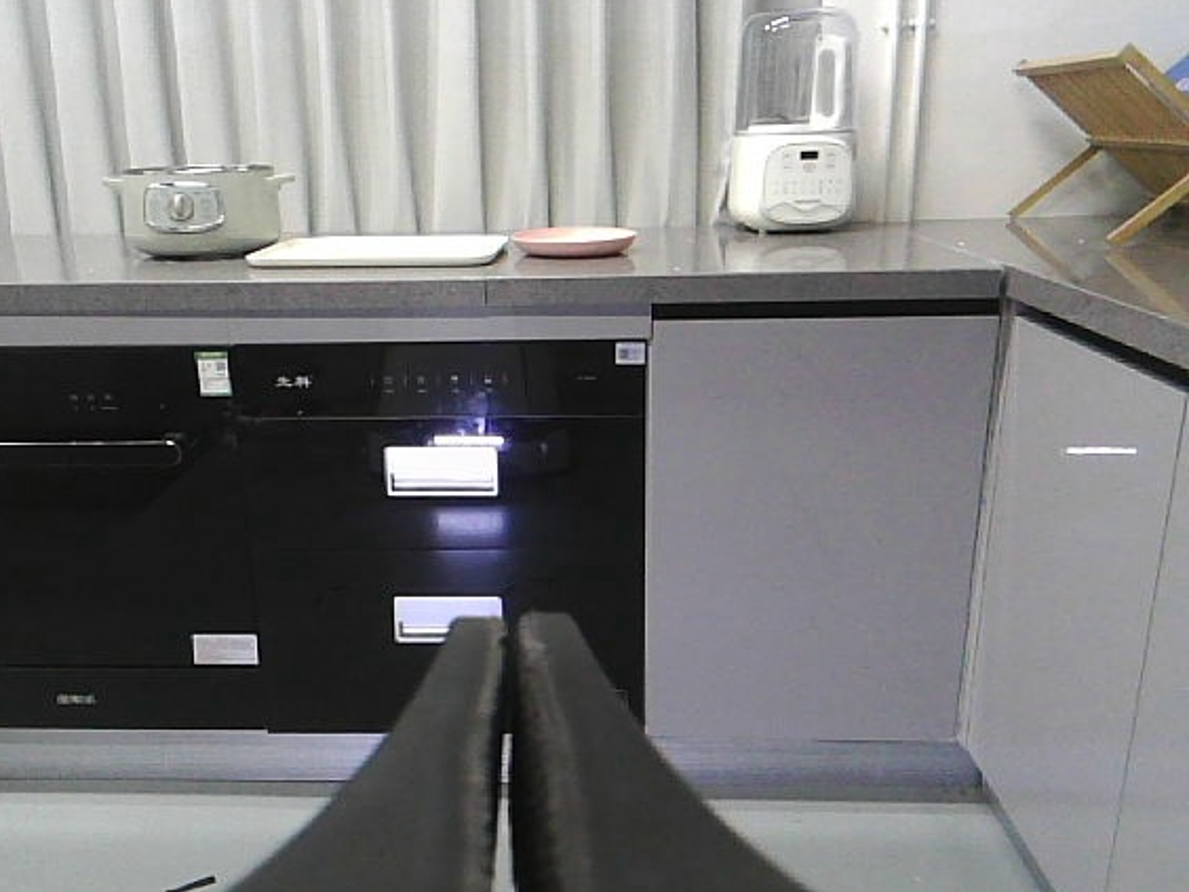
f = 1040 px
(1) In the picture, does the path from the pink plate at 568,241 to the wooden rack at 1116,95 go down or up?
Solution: up
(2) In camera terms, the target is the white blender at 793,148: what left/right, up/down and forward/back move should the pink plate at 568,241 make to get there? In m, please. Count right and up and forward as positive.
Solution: (+0.387, +0.188, +0.178)
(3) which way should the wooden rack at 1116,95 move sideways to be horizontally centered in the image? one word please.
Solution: left
